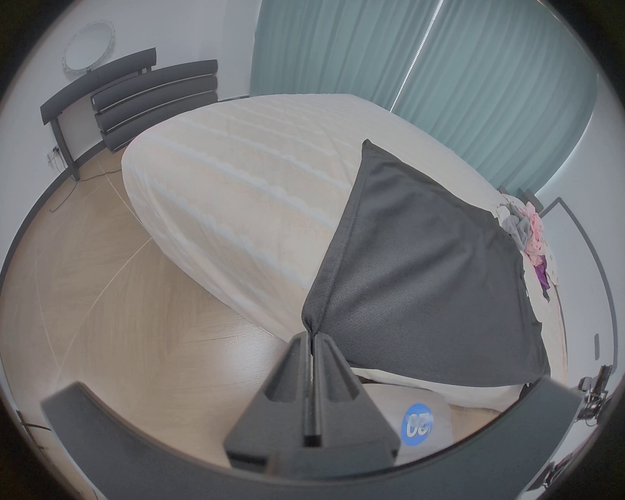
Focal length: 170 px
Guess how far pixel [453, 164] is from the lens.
Seen from the camera, pixel [453, 164] lies at a depth of 61.6 centimetres.
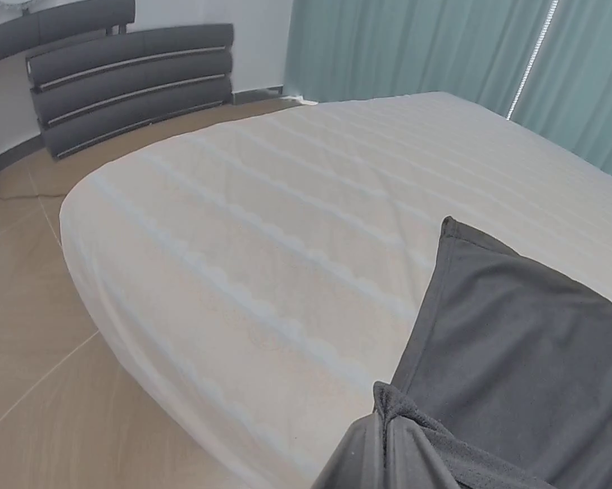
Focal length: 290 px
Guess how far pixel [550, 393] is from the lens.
Seen from the camera, pixel [550, 393] lies at a depth of 16.6 centimetres.
